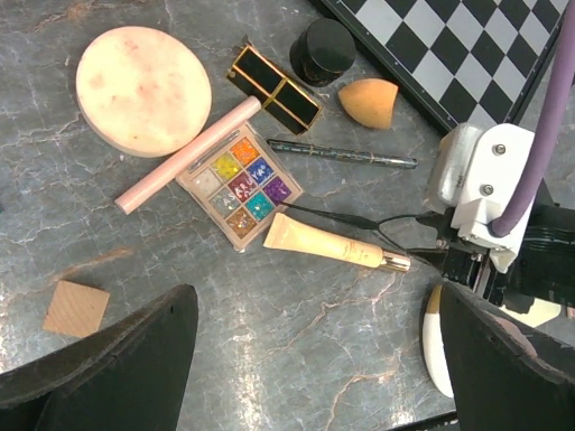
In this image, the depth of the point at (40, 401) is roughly 3 inches.
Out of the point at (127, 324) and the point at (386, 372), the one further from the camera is the point at (386, 372).
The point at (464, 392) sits 5 inches from the camera.
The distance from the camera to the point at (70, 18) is 13 inches.
